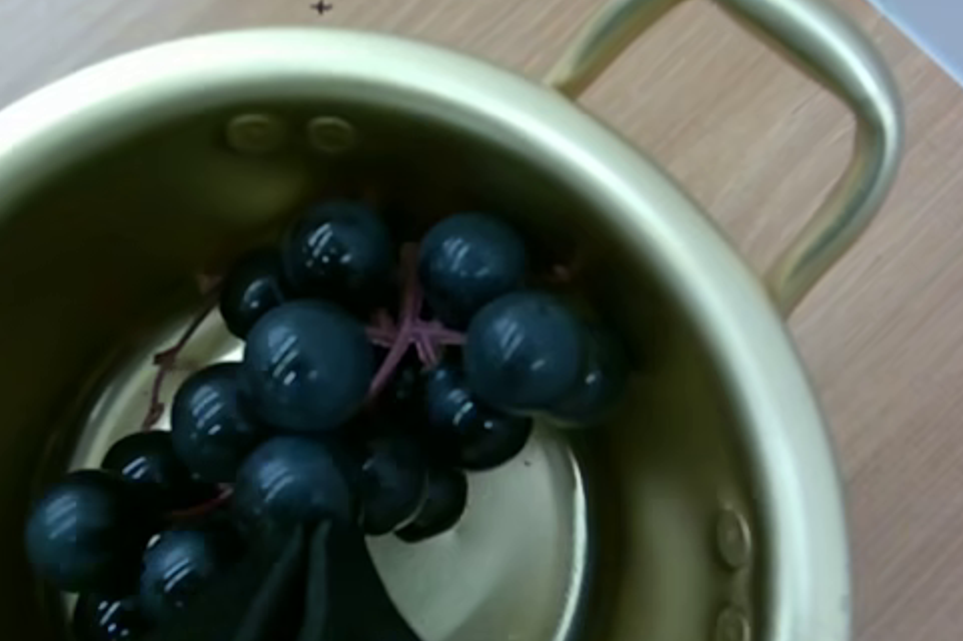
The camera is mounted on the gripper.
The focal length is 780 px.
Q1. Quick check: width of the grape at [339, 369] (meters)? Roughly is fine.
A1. 0.02

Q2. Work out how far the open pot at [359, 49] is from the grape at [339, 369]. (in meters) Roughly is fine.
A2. 0.05

